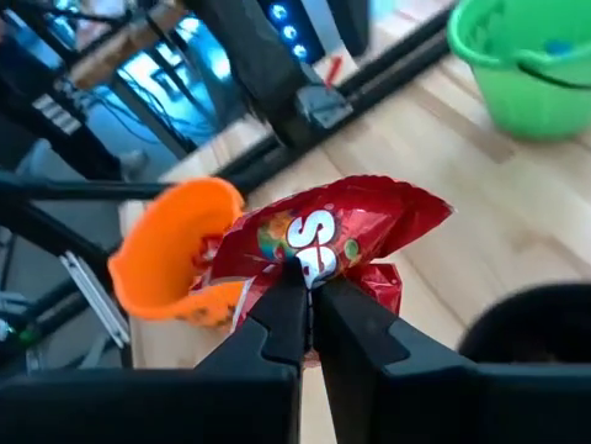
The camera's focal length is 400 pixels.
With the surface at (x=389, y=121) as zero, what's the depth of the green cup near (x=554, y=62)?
Depth difference is -9.5 inches.
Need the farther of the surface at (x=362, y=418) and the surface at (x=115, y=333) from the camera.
The surface at (x=115, y=333) sits farther back.
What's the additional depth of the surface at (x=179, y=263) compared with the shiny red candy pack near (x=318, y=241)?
The surface at (x=179, y=263) is farther by 15.4 inches.
